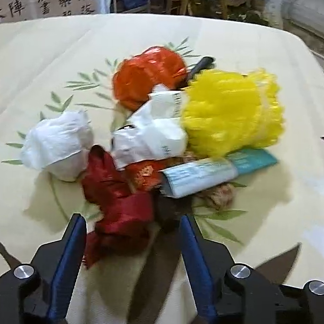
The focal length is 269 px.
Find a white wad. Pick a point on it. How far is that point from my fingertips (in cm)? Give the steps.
Where the fingertips would meet: pixel (135, 229), depth ≈ 12.9 cm
White wad: pixel (59, 144), depth ≈ 15.4 cm
Ahead = object depth - fingertip depth = 15.4 - 12.9 = 2.5 cm
Right of the fingertips ≈ -4.5 cm
Down from the fingertips ≈ -4.3 cm
Distance = √(ahead² + right² + down²) = √(2.5² + (-4.5)² + (-4.3)²) = 6.7 cm
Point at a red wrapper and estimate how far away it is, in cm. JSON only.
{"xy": [120, 205], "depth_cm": 12.8}
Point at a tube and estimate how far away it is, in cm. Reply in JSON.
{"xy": [202, 172], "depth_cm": 13.9}
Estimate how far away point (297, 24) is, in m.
1.25
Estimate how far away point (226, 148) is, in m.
0.14
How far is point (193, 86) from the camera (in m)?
0.15
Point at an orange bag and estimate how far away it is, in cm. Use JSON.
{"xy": [148, 77], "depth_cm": 19.2}
